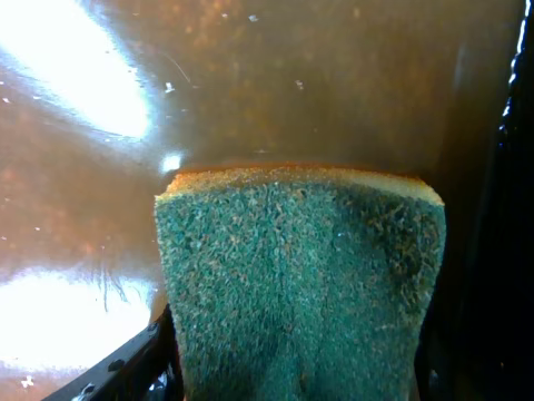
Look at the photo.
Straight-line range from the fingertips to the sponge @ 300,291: 18 mm.
